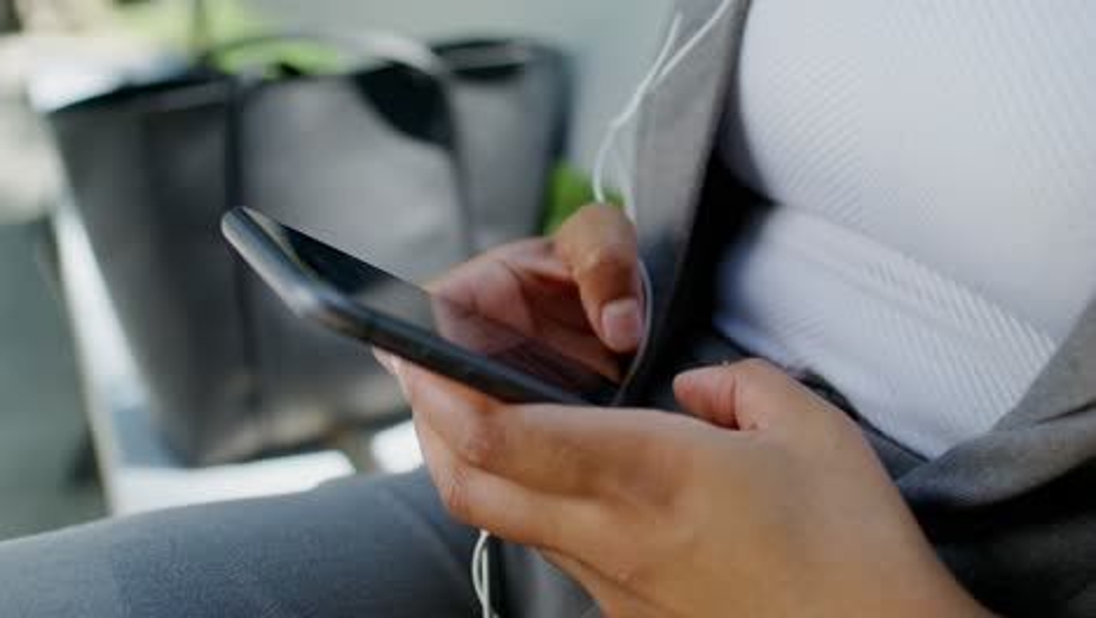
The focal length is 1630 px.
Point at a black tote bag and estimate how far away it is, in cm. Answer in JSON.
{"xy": [310, 183], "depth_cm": 100.2}
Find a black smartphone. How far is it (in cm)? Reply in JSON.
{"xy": [411, 317], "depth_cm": 49.9}
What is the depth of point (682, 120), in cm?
61.2
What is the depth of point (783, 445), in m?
0.479
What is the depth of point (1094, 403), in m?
0.472
